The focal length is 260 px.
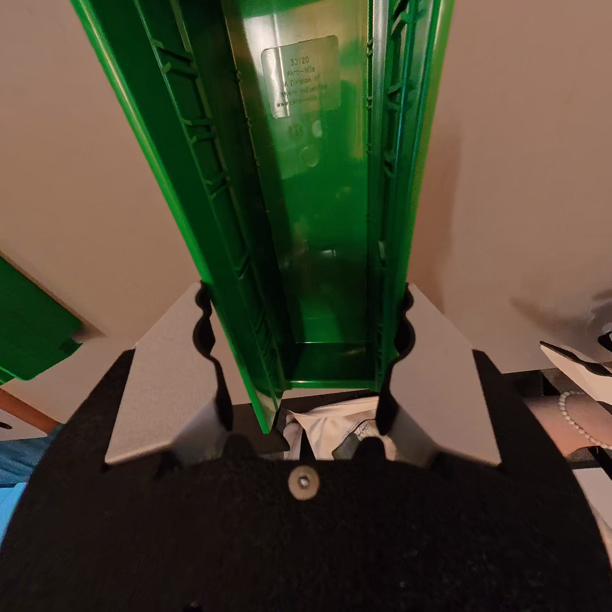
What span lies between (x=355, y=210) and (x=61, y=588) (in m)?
0.184

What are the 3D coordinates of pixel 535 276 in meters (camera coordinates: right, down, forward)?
(0.248, -0.032, 0.277)

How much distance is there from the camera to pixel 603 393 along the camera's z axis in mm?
204

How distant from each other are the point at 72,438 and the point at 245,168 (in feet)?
0.484

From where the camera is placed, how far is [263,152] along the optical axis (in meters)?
0.160

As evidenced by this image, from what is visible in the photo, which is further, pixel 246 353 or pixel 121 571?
pixel 246 353

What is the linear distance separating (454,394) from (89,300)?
43.7 centimetres

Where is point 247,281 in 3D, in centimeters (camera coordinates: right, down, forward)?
(-3.6, -1.5, 15.8)

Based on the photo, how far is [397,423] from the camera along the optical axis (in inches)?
2.71

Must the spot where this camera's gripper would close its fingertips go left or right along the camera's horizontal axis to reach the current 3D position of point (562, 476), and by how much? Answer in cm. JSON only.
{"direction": "right", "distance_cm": 5.4}

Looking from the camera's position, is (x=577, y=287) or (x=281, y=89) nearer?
(x=281, y=89)

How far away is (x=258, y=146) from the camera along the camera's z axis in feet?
0.521

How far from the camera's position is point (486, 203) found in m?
0.237

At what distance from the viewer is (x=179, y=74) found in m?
0.106

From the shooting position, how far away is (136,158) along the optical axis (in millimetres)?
236

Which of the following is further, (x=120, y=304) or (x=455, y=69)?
(x=120, y=304)

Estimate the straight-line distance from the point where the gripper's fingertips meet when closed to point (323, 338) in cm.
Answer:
10.3

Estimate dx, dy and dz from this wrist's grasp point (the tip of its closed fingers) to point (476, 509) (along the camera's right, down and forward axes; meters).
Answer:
(0.031, 0.052, -0.106)

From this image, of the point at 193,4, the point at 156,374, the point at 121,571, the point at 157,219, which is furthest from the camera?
the point at 157,219

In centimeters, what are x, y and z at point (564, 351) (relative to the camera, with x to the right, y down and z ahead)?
(21.1, 3.7, 20.9)

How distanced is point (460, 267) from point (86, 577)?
32.2 centimetres

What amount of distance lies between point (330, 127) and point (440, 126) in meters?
0.116

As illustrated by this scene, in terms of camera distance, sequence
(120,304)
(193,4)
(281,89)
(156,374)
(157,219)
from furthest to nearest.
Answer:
(120,304) → (157,219) → (281,89) → (193,4) → (156,374)

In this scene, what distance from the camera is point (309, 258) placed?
0.197 meters

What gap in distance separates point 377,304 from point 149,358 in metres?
0.130

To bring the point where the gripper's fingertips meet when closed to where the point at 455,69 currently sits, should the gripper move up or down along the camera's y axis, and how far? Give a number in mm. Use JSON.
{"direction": "up", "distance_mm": 155}

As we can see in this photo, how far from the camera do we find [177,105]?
10.5cm
